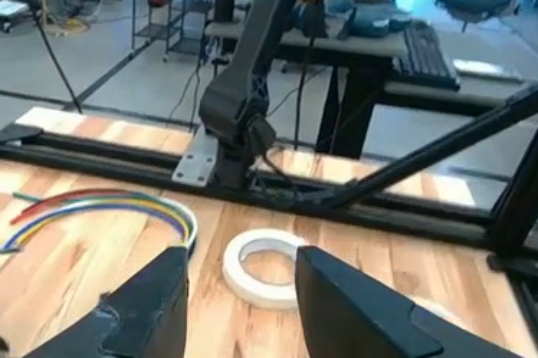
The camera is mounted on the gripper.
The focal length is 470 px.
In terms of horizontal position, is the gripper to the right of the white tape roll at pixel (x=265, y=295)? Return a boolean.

False

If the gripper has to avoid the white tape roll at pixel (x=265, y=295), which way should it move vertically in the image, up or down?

up

